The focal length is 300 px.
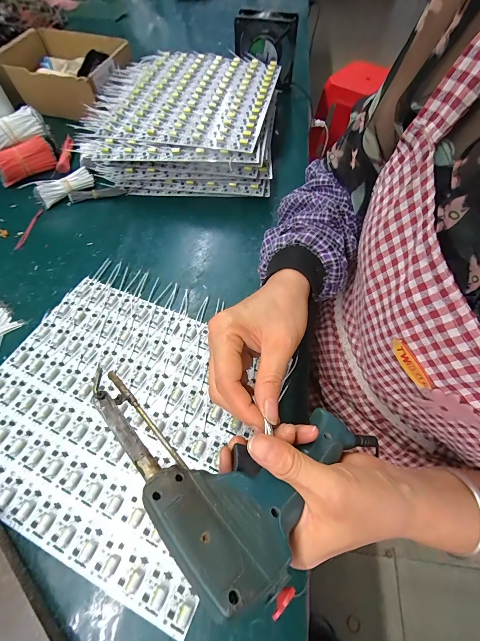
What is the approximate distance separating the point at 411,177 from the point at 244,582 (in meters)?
0.27

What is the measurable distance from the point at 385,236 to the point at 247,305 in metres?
0.12

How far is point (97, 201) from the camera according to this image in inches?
18.84

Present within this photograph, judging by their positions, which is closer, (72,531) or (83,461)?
(72,531)

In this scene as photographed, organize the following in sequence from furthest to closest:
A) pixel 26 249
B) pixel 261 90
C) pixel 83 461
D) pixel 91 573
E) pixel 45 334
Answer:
pixel 261 90, pixel 26 249, pixel 45 334, pixel 83 461, pixel 91 573

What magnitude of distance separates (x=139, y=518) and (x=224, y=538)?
0.399 feet

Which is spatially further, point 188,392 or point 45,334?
point 45,334

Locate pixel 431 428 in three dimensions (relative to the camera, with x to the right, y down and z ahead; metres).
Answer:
(0.172, 0.096, 0.264)

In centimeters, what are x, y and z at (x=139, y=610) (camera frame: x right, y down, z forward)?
(-7.5, 21.7, 22.1)

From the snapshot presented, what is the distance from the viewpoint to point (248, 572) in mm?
154

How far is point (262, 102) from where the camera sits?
476 millimetres

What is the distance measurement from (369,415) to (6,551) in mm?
360

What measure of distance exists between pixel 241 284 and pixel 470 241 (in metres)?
0.25

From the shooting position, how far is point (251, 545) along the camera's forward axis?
0.541 ft

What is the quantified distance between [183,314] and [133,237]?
165 mm

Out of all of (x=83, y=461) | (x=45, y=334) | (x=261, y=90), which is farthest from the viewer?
(x=261, y=90)

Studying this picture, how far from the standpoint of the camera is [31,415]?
296 millimetres

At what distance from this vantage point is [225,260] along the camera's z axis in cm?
41.1

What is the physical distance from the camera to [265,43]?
0.59m

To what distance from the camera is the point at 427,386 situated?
0.21m

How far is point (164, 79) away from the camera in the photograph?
1.708 ft

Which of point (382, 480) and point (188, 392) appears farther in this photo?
point (188, 392)

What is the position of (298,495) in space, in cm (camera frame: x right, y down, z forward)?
(3.8, 11.4, 19.2)
